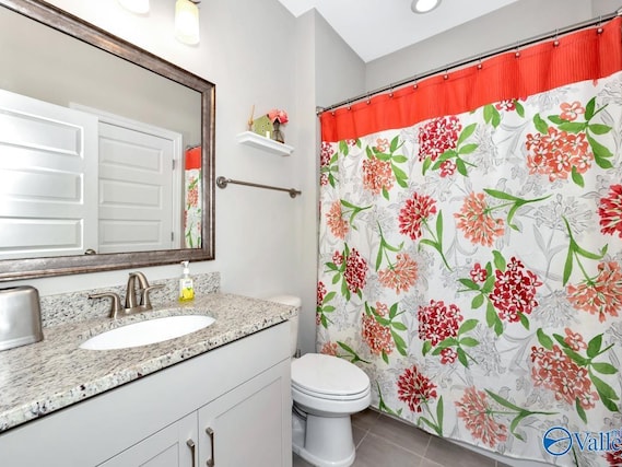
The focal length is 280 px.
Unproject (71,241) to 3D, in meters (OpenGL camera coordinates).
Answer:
(-0.85, -0.03, -0.97)

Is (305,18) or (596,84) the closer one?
(596,84)

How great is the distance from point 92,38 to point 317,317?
1.82 meters

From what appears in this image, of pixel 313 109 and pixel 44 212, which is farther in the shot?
pixel 313 109

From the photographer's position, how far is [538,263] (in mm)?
1275

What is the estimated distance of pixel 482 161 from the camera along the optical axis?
1397 millimetres

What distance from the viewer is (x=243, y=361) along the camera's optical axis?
94 centimetres

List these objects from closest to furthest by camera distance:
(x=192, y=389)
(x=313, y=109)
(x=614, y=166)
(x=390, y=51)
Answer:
(x=192, y=389) < (x=614, y=166) < (x=313, y=109) < (x=390, y=51)

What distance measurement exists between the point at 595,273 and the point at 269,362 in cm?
137

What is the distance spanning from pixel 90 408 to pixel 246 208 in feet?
3.81

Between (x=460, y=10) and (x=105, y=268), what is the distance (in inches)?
101

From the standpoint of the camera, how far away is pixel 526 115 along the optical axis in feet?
4.26

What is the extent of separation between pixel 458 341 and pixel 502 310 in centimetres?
27

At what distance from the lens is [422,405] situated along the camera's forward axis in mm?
1568

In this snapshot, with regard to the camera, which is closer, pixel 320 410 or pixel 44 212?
pixel 44 212

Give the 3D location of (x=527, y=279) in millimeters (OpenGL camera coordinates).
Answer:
(984, -209, -1295)

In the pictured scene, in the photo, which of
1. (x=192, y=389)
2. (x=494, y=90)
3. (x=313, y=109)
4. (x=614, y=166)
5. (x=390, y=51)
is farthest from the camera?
(x=390, y=51)

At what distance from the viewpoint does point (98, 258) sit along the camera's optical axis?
1.03m

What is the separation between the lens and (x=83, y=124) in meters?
1.01

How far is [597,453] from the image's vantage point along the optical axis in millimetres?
1182

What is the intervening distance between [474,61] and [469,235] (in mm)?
893

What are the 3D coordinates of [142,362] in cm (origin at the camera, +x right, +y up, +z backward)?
(-41, -32, -68)

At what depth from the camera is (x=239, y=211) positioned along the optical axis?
1591mm
